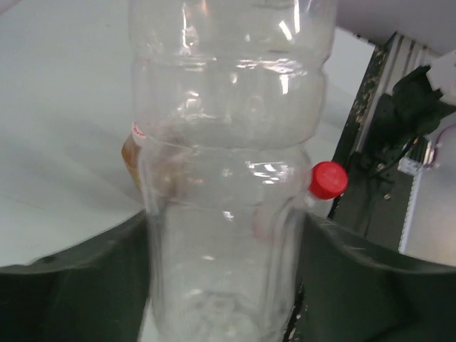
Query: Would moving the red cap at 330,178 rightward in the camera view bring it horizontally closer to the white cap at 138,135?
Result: No
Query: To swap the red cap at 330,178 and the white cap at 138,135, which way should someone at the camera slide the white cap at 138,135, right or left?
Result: Right
